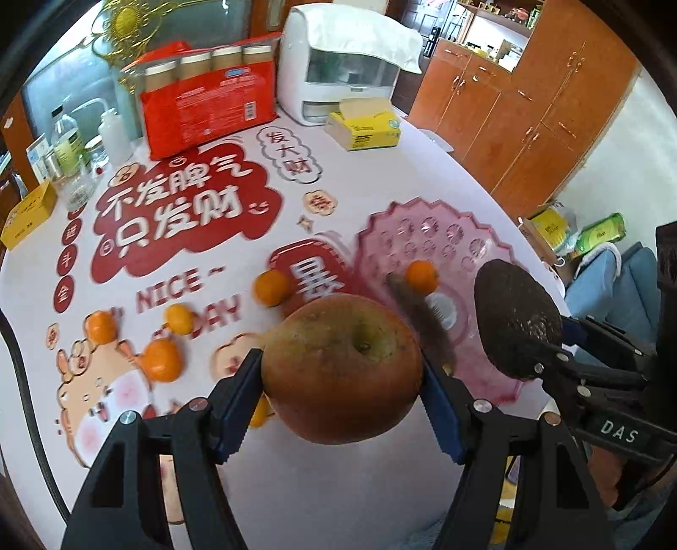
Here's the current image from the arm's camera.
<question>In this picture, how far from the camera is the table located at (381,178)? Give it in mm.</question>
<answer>The camera is 441 mm from the table located at (381,178).</answer>
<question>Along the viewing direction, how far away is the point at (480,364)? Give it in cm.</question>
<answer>26.9 cm from the camera.</answer>
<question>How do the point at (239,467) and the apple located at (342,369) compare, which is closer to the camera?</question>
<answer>That would be the apple located at (342,369).</answer>
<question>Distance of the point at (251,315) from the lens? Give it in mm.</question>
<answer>I'd estimate 276 mm.</answer>
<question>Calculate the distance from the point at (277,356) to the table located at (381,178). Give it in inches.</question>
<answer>Straight line: 17.0 in.</answer>
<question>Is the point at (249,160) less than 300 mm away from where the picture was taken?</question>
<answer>no</answer>
